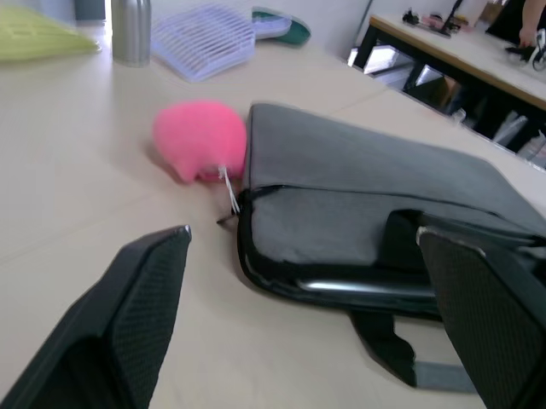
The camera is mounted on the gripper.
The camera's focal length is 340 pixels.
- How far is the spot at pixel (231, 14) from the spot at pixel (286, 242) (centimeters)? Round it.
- 50 cm.
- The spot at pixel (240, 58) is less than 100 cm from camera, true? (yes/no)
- Yes.
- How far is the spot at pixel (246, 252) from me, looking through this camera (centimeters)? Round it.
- 24 cm.
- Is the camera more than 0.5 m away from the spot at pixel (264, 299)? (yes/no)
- No.
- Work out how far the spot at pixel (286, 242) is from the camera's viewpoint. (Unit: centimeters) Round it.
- 25 cm.
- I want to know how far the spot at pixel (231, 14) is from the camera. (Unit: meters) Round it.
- 0.58 m.
